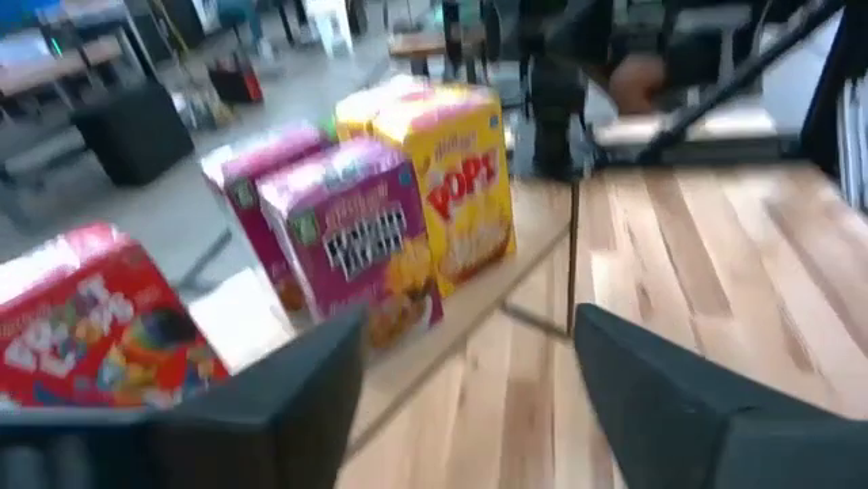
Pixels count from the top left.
Q: To be centred horizontally in the shot, must the red box @ [103, 344] move to the right or to the left?
A: right
Q: Picture-wise, does getting the magenta Raisin Bran box @ [342, 201] to the red box @ [103, 344] require moving it down or up?
A: down
Q: In the camera image, which side of the gripper is the magenta Raisin Bran box @ [342, 201] on: left or right?
A: left
Q: If the gripper moves 1.9 inches straight forward, do its fingertips overshoot the position level with the red box @ [103, 344]?
A: No.
